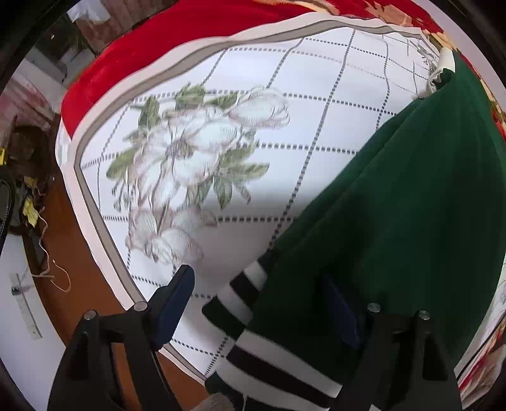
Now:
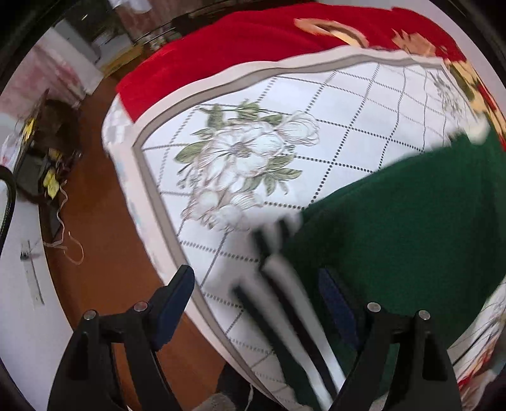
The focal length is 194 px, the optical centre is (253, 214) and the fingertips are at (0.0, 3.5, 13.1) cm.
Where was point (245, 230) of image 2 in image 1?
[197, 260]
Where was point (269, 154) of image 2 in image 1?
[220, 148]
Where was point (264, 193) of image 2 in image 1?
[217, 205]
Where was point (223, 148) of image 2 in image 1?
[158, 150]
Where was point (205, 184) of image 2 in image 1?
[140, 203]
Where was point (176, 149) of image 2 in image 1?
[108, 162]
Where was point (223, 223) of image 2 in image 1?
[168, 254]
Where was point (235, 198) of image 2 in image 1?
[178, 218]
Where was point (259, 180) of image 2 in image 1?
[208, 187]
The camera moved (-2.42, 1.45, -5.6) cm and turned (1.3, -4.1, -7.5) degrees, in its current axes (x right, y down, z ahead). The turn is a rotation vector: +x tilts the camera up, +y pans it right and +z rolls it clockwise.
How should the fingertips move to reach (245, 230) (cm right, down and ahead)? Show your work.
In image 1: (197, 260)
Lens distortion: small
With the camera's turn undone = (197, 260) rotated by (-1.3, 4.1, 7.5) degrees = (206, 257)
Disparity in x = 206 - 245 = -39 px
Pixels from centre = 206 - 253 = -47 px
Depth = (focal length · move right - pixels from centre · move ahead) / disparity = (194 · (-2.42) - (-47) · (-5.6)) / (-39) = (-469.48 - 263.2) / (-39) = -732.68 / (-39) = 18.8 cm
Right of the camera = (x - centre x) · depth / focal length = (245 - 253) · 18.8 / 194 = -0.8 cm
Down from the camera = (y - centre y) · depth / focal length = (230 - 214) · 18.8 / 194 = 1.6 cm
Offset = (right, down, depth) - fingertips = (-0.8, 1.6, 18.8) - (0.0, 3.5, 13.1) = (-0.8, -1.9, 5.7) cm
If I closed now, would that point be between the fingertips? no
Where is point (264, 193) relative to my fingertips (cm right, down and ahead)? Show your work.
In image 1: (217, 205)
Lens distortion: small
With the camera's turn undone = (217, 205) rotated by (-1.3, 4.1, 7.5) degrees = (232, 206)
Disparity in x = 232 - 264 = -32 px
Pixels from centre = 232 - 253 = -21 px
Depth = (focal length · move right - pixels from centre · move ahead) / disparity = (194 · (-2.42) - (-21) · (-5.6)) / (-32) = (-469.48 - 117.6) / (-32) = -587.08 / (-32) = 18.3 cm
Right of the camera = (x - centre x) · depth / focal length = (264 - 253) · 18.3 / 194 = 1.0 cm
Down from the camera = (y - centre y) · depth / focal length = (193 - 214) · 18.3 / 194 = -2.0 cm
Offset = (right, down, depth) - fingertips = (1.0, -2.0, 18.3) - (0.0, 3.5, 13.1) = (1.0, -5.5, 5.2) cm
If I closed now, would that point be between the fingertips? no
